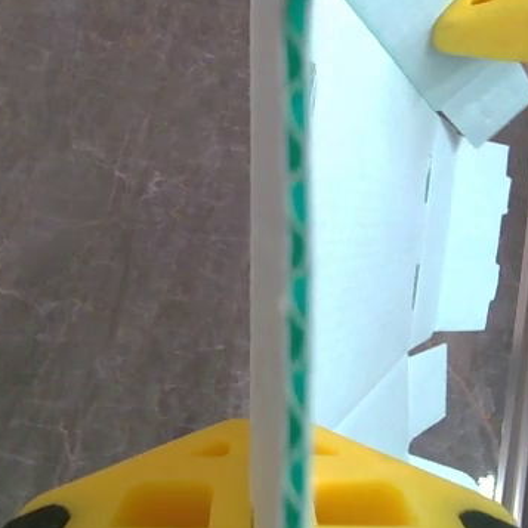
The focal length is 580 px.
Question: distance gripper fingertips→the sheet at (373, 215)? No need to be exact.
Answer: About 4 in

